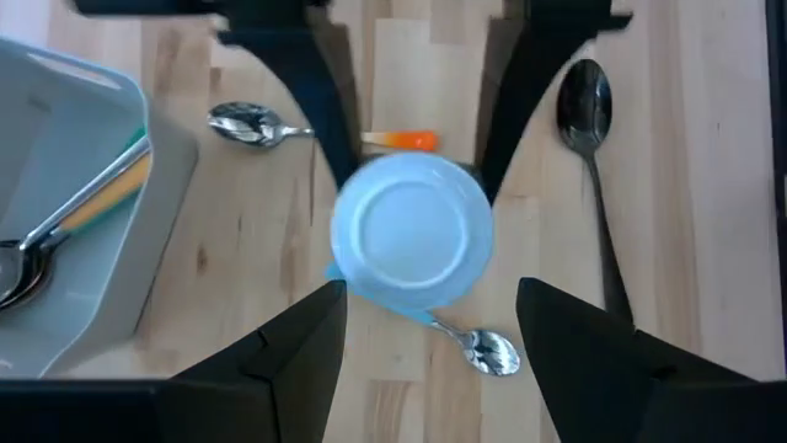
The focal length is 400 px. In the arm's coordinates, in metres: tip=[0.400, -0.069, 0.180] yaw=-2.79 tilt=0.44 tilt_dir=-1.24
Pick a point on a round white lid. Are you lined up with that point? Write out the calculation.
Round white lid: at (412, 236)
Going straight down, the gripper lands at: (433, 294)
Error right in the image ≈ -0.006 m
Error up in the image ≈ 0.015 m
Image right, in the arm's axes = (cos(yaw), sin(yaw)) = (cos(-2.79), sin(-2.79)) = (-0.939, -0.344)
Image up, in the arm's axes = (-sin(yaw), cos(yaw)) = (0.344, -0.939)
Move = error right × image right + error up × image up = -0.006 × (-0.939, -0.344) + 0.015 × (0.344, -0.939) = (0.011, -0.012) m
Goal = tip + move = (0.400, -0.069) + (0.011, -0.012) = (0.411, -0.081) m
Length of the move = √(0.011² + (-0.012)²) = 0.016 m
Lined up (within 0.02 m)? 0.016 < 0.02, so yes
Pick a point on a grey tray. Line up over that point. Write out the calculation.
Grey tray: at (68, 185)
Going straight down, the gripper lands at: (433, 294)
Error right in the image ≈ -0.262 m
Error up in the image ≈ 0.069 m
Image right, in the arm's axes = (cos(yaw), sin(yaw)) = (cos(-2.79), sin(-2.79)) = (-0.939, -0.344)
Image up, in the arm's axes = (-sin(yaw), cos(yaw)) = (0.344, -0.939)
Move = error right × image right + error up × image up = -0.262 × (-0.939, -0.344) + 0.069 × (0.344, -0.939) = (0.270, 0.025) m
Goal = tip + move = (0.400, -0.069) + (0.270, 0.025) = (0.670, -0.044) m
Length of the move = √(0.270² + 0.025²) = 0.271 m
Lined up to begin with (within 0.02 m)? 0.271 ≥ 0.02, so no
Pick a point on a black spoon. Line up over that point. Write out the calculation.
Black spoon: at (588, 123)
Going straight down, the gripper lands at: (433, 294)
Error right in the image ≈ 0.133 m
Error up in the image ≈ 0.110 m
Image right, in the arm's axes = (cos(yaw), sin(yaw)) = (cos(-2.79), sin(-2.79)) = (-0.939, -0.344)
Image up, in the arm's axes = (-sin(yaw), cos(yaw)) = (0.344, -0.939)
Move = error right × image right + error up × image up = 0.133 × (-0.939, -0.344) + 0.110 × (0.344, -0.939) = (-0.087, -0.149) m
Goal = tip + move = (0.400, -0.069) + (-0.087, -0.149) = (0.313, -0.218) m
Length of the move = √((-0.087)² + (-0.149)²) = 0.173 m
Lined up to begin with (within 0.02 m)? 0.173 ≥ 0.02, so no
